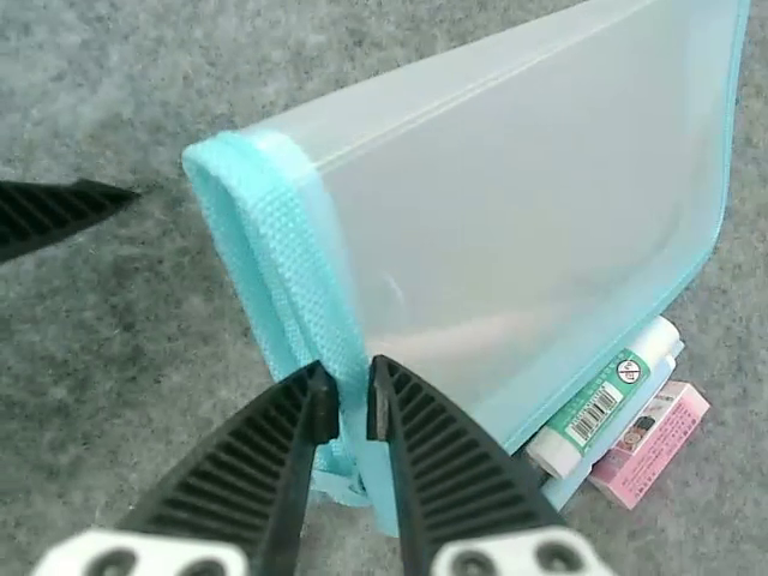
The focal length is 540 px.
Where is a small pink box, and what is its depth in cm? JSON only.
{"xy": [654, 441], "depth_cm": 23.2}
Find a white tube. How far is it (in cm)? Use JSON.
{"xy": [601, 402], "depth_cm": 22.8}
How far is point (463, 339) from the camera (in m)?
0.181
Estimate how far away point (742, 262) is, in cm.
26.7
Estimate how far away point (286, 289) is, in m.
0.118
